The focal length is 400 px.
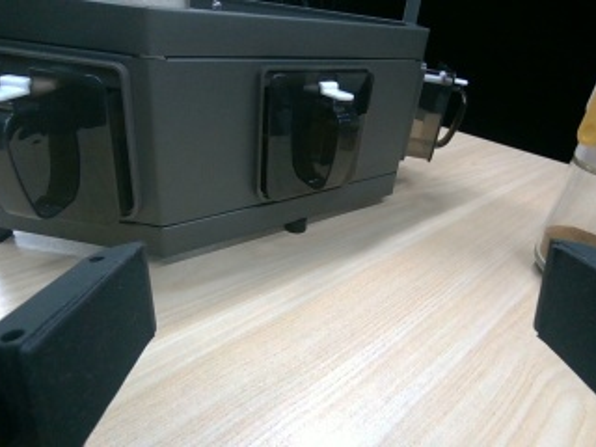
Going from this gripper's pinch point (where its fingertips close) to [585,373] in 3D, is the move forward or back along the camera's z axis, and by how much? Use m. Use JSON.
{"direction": "back", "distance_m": 0.030}

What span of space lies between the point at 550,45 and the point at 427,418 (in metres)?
0.801

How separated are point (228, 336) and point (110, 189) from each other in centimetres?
9.5

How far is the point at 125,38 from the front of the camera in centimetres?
18.2

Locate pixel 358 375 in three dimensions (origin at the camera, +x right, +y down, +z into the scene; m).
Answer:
(0.027, 0.069, 0.181)

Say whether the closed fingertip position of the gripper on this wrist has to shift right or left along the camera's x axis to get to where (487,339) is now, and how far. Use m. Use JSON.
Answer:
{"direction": "right", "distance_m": 0.086}

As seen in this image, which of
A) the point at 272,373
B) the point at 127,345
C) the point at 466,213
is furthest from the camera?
the point at 466,213

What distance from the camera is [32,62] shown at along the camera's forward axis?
18.7 cm

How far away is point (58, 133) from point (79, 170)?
2.2 cm

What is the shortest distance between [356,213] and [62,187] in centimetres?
21.1

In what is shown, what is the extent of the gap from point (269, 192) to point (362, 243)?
3.17 inches

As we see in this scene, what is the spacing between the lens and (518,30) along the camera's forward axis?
2.494 feet

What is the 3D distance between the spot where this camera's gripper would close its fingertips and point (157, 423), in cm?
10.4

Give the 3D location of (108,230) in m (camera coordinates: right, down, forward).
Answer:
(-0.109, 0.004, 0.235)

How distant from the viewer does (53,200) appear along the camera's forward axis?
19.9cm

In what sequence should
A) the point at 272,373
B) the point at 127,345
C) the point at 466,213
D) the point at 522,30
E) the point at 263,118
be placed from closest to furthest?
the point at 127,345 < the point at 272,373 < the point at 263,118 < the point at 466,213 < the point at 522,30

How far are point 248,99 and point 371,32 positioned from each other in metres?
0.097

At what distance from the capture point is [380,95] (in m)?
0.288

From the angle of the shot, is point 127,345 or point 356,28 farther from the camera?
point 356,28

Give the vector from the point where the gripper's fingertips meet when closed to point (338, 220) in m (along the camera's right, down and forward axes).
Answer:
(0.018, -0.009, 0.206)

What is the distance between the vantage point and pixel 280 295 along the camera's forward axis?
8.98 inches

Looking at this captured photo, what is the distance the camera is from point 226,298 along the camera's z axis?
221 mm

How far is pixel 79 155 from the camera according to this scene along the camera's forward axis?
0.200 meters

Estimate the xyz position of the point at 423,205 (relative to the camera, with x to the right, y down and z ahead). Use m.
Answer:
(0.113, -0.016, 0.358)

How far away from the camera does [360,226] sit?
0.313 m

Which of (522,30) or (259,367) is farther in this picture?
(522,30)

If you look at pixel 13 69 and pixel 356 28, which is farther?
pixel 356 28
